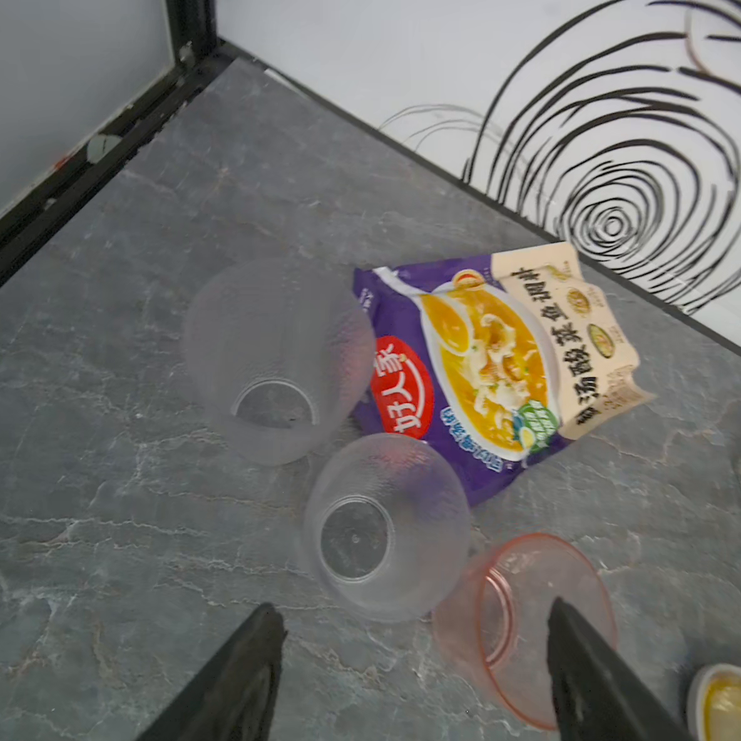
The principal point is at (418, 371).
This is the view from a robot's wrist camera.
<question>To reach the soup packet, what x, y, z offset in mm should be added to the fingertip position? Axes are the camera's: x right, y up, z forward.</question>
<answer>(67, 67, 219)</answer>
